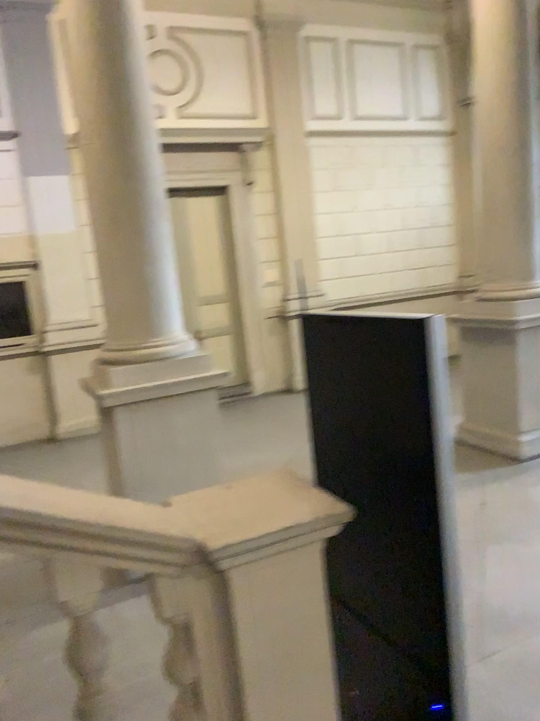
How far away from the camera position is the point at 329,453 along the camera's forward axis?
7.28 ft

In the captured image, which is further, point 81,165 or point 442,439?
point 81,165

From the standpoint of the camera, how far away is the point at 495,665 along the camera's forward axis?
288 cm

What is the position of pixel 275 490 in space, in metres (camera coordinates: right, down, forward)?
(0.02, 0.42, 1.92)

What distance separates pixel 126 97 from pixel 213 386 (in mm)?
1988

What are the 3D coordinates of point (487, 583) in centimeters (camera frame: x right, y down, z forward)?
(130, 133, 358)

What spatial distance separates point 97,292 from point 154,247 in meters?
0.49

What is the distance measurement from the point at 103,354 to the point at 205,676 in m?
2.70

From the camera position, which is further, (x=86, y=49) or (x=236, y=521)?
(x=86, y=49)

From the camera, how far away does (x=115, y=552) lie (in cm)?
158

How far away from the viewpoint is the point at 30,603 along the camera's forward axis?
12.8 feet

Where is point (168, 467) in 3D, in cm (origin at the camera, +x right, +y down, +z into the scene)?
(-71, 75, 420)

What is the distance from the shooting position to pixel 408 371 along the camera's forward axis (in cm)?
174

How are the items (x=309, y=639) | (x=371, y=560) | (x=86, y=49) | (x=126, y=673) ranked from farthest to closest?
(x=86, y=49), (x=126, y=673), (x=371, y=560), (x=309, y=639)

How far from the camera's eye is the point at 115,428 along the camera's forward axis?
397 cm

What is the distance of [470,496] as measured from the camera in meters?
4.79

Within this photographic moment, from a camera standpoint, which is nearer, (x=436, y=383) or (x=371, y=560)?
(x=436, y=383)

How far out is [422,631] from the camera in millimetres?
1884

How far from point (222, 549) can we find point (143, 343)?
2686mm

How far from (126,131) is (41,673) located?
326 cm

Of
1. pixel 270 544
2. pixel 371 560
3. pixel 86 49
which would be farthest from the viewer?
pixel 86 49

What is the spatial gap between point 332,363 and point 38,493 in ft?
3.45

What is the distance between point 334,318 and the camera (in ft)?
6.76
